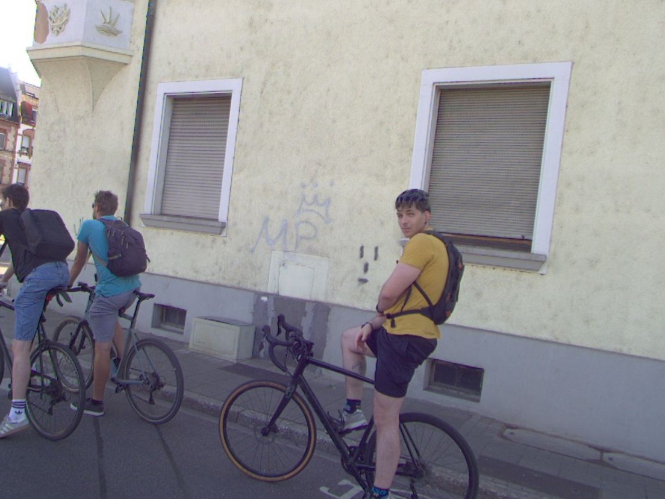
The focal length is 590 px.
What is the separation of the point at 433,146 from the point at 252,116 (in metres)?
2.46

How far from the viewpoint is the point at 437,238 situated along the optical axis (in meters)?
3.61

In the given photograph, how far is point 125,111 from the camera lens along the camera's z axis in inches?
352

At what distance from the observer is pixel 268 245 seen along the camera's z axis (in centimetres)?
776

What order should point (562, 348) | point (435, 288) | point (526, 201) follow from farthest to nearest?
point (526, 201), point (562, 348), point (435, 288)

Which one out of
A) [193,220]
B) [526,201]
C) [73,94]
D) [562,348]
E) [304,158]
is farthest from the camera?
[73,94]

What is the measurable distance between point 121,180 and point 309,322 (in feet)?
12.7

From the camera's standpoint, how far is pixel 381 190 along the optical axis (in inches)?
281

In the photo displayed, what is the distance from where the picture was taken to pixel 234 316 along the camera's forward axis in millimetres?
7823

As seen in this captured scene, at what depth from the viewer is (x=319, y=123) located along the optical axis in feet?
24.7

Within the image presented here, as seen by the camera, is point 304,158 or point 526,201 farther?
point 304,158

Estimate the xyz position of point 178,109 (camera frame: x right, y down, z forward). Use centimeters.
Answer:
(-231, -201, 869)

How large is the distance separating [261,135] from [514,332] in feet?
12.8

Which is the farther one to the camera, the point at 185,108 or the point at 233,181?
the point at 185,108

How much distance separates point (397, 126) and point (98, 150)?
16.1 feet

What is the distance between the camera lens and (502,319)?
6.51m

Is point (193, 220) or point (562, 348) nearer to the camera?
point (562, 348)

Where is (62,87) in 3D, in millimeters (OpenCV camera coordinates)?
(-4441, -2588, 9373)

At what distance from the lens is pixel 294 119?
7.66 metres

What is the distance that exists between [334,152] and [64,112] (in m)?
5.04

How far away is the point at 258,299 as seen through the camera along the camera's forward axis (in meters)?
7.66

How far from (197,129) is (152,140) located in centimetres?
75

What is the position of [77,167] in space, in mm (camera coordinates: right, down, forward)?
(-4186, -1305, 9337)
